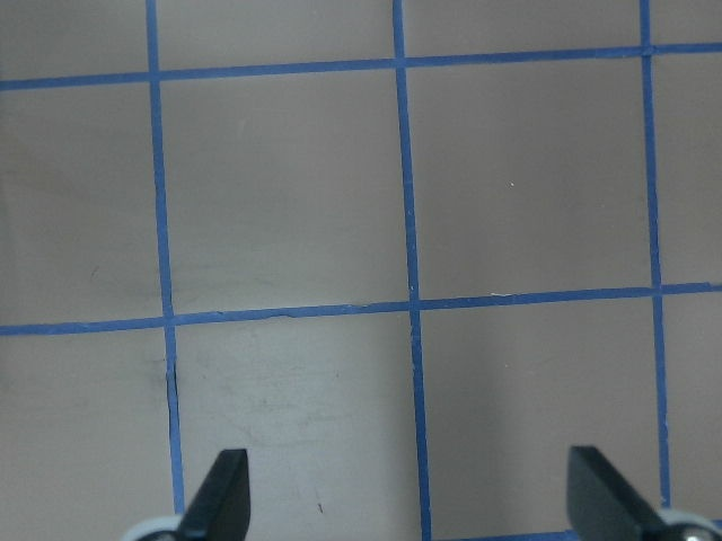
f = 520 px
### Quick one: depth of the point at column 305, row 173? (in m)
~0.513 meters

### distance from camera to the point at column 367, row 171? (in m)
~0.514 meters

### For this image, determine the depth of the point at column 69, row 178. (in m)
~0.510 meters

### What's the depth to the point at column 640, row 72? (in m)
~0.516 meters

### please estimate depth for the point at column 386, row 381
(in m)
~0.515 meters

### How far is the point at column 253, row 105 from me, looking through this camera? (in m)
~0.512 meters

